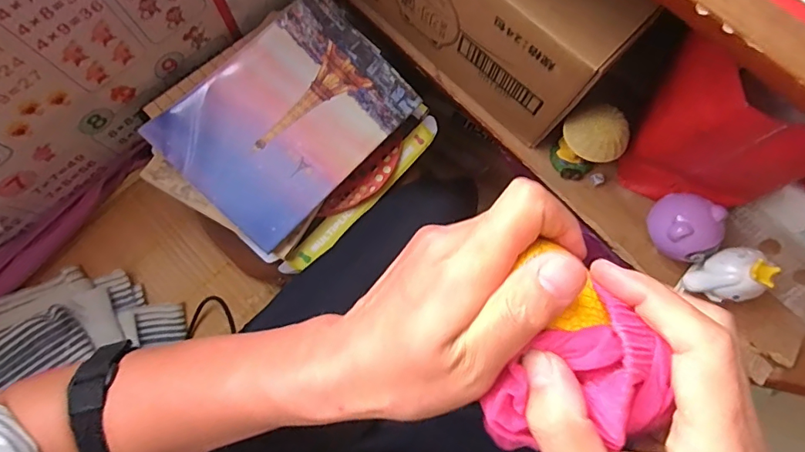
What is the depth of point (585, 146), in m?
0.482
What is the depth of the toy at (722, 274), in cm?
48.1
